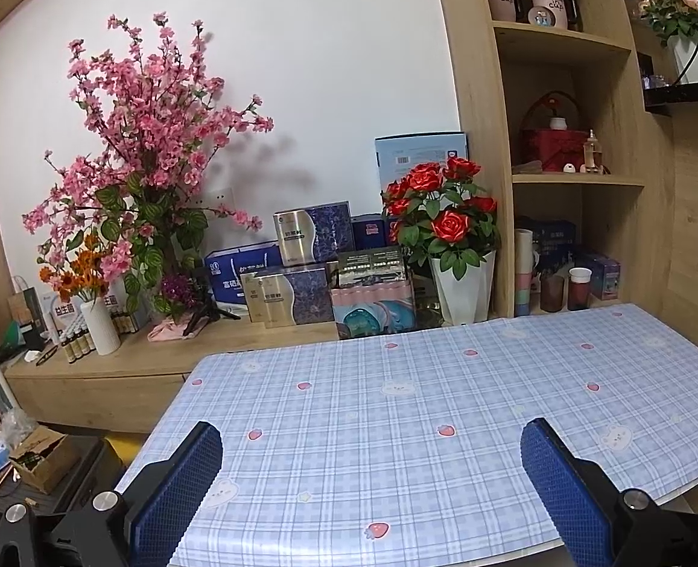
**What's the camera depth reading for the point at 438,206? I need it in mm.**
782

**What's the camera depth reading for the point at 640,182? I need it in mm.**
734

**What's the camera depth reading for the point at 440,406? I need it in mm.**
603

**What's the camera depth reading for the point at 339,360? I need it in mm.**
807

**What's the camera depth reading for the point at 268,420? I need it in mm.**
631

**What's the camera depth reading for the point at 656,368? I need it in mm.**
550

